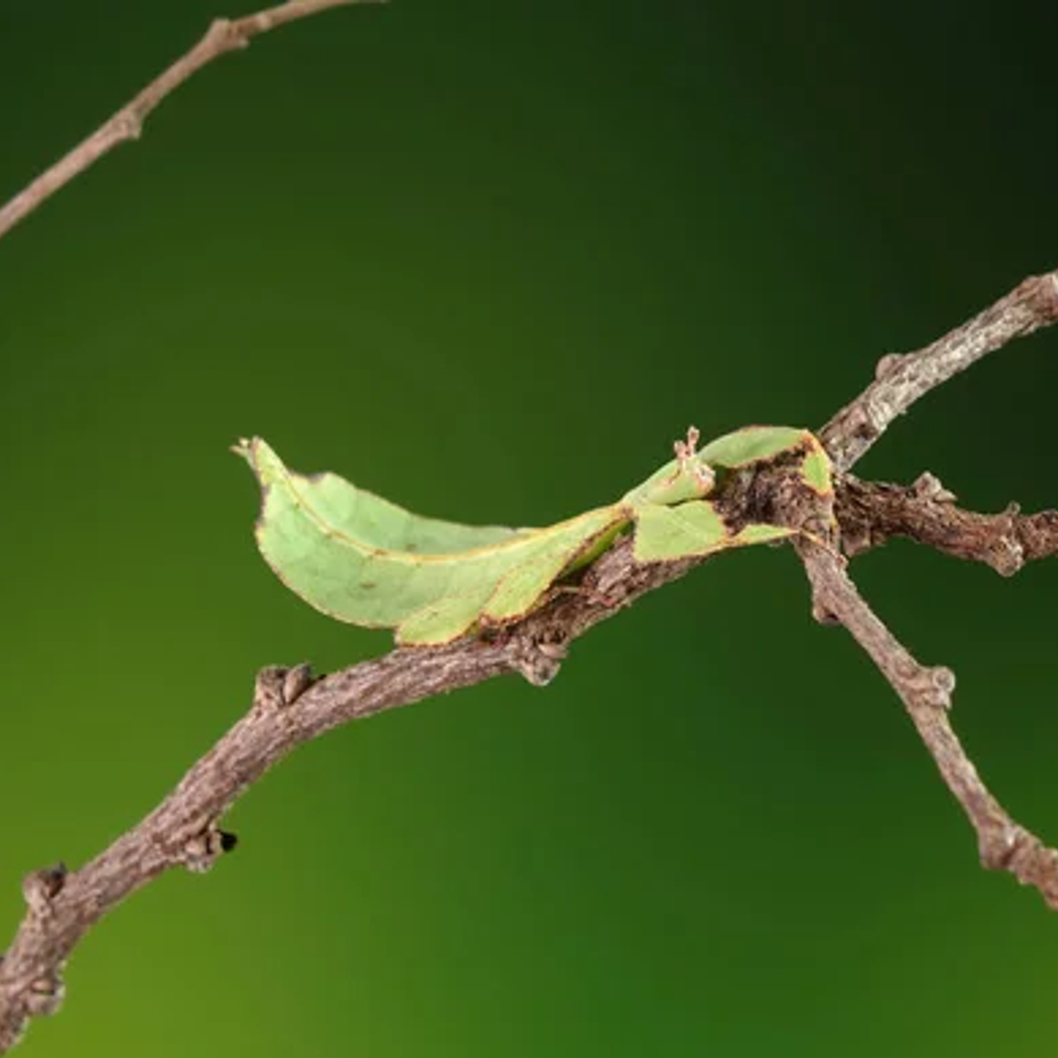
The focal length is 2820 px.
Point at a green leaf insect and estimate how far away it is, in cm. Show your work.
Location: (493, 558)
Endpoints: (270, 564), (830, 488)
Apparent size = √((830 - 270)² + (564 - 488)²) = 565 px
Real size ≈ 6.3 cm
Depth = focal length · real size / apparent size = 2820 · 6.3 / 565 = 31.4 cm
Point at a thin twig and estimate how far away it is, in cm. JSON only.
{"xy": [243, 768], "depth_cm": 31.9}
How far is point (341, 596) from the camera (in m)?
0.318
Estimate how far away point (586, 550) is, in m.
0.308
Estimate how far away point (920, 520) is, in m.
0.313
